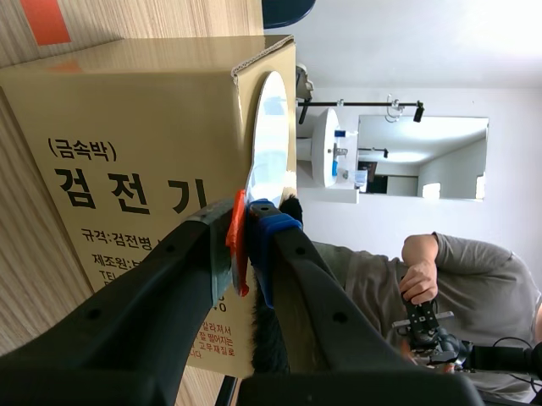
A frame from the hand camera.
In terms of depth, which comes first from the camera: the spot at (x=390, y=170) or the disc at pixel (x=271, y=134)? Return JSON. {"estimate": "disc at pixel (x=271, y=134)"}
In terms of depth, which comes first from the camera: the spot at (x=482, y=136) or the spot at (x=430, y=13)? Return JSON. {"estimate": "spot at (x=430, y=13)"}
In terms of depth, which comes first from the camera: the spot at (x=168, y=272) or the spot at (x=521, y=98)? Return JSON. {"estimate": "spot at (x=168, y=272)"}
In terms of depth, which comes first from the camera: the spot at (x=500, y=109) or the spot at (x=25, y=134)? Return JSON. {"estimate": "spot at (x=25, y=134)"}
